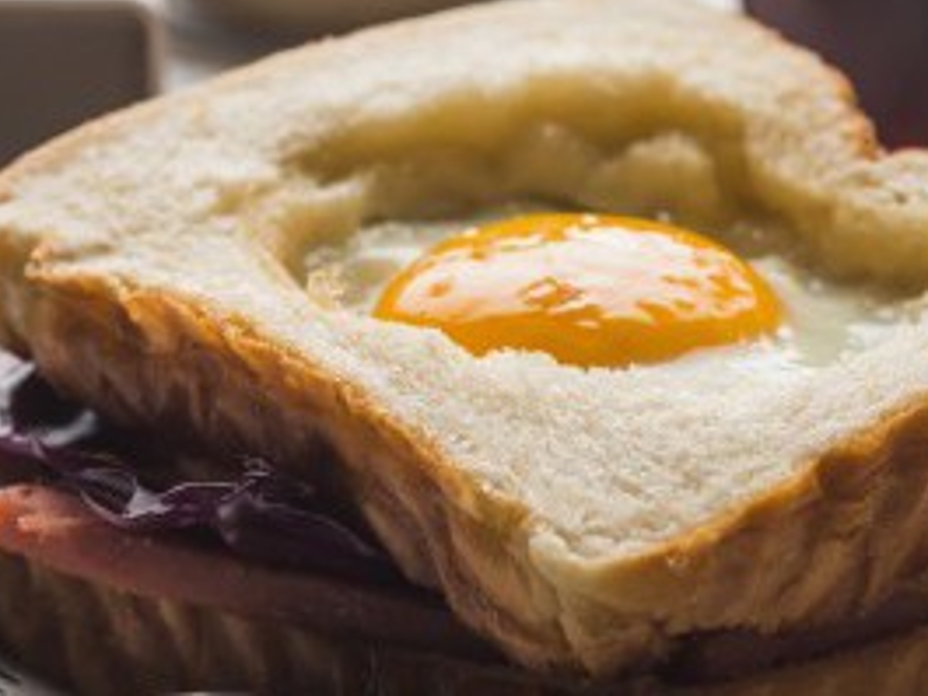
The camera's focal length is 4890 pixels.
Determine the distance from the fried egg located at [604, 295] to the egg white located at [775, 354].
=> ~0.7 inches
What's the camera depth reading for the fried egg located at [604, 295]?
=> ~18.8 inches
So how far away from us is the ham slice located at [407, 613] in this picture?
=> ~17.7 inches
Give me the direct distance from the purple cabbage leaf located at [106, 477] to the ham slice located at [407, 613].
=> ~1.5 inches
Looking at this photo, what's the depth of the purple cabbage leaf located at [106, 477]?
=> ~18.6 inches
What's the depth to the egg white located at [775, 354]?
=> ~18.8 inches
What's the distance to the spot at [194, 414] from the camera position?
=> ~18.7 inches
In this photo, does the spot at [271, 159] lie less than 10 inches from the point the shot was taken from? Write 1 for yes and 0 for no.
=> 0
